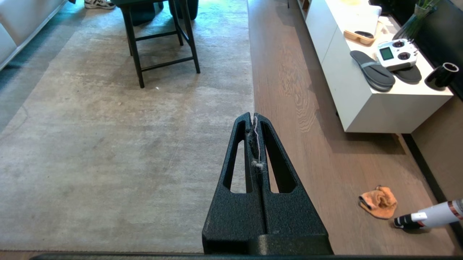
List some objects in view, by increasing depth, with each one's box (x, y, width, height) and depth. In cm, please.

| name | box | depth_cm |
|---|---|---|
| black cylindrical cup | [425, 62, 34, 27] | 104.3 |
| gray flip-flop | [350, 51, 45, 41] | 105.6 |
| gray flip-flop | [392, 65, 30, 19] | 110.5 |
| white remote controller | [375, 39, 43, 32] | 112.8 |
| orange cloth | [359, 185, 38, 34] | 114.1 |
| white cabinet | [306, 0, 147, 133] | 114.5 |
| glass vase | [393, 5, 41, 36] | 120.1 |
| gray rug | [0, 0, 254, 252] | 123.7 |
| brown tray | [343, 21, 40, 25] | 125.3 |

